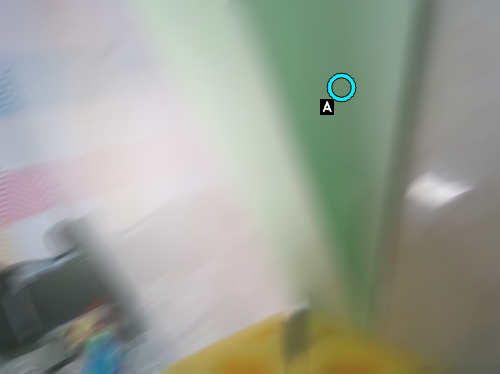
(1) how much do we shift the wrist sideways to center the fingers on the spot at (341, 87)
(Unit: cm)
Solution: 0.7 to the right
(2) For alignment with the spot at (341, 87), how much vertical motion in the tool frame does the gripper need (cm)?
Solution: 6.3 up
